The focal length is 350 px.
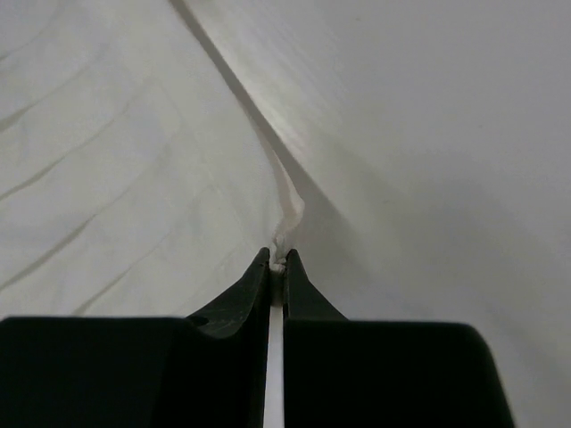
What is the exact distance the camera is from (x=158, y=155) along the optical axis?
0.214m

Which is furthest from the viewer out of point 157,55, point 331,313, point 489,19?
point 157,55

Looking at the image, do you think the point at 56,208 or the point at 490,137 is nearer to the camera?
the point at 490,137

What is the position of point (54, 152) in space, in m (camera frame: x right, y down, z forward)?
(-0.154, -0.039, 0.224)

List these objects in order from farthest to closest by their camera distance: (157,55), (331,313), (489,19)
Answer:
(157,55) > (489,19) > (331,313)

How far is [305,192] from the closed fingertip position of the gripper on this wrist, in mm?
67

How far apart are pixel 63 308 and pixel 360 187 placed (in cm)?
21.3

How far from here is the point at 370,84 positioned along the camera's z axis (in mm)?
196

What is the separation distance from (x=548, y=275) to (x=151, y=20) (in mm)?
273

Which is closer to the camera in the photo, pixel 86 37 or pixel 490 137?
pixel 490 137

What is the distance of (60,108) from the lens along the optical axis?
0.221 metres

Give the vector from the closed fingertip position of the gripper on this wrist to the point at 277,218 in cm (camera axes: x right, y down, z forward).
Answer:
(-0.4, -1.5, 5.7)

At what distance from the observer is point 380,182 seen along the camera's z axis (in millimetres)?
201

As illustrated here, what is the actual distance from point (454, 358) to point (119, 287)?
0.778ft

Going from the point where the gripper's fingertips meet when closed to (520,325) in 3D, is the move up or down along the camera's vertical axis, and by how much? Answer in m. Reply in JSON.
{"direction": "down", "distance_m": 0.047}

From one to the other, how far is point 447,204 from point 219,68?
0.154 m

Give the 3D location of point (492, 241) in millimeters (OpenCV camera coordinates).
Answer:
(113, 17, 197)

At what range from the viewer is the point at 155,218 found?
22.0cm

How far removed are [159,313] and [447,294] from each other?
17.9 cm

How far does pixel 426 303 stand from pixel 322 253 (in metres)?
0.068

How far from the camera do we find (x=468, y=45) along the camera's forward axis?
7.37 inches

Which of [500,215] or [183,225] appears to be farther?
[183,225]

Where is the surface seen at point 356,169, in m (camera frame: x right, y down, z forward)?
(0.036, -0.024, 0.202)

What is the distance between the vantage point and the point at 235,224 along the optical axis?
21.0 centimetres

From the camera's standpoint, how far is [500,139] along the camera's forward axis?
19.1cm

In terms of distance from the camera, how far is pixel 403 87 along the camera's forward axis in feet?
0.637

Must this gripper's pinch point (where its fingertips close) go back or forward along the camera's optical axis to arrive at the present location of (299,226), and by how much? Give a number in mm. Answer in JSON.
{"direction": "forward", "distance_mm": 59}
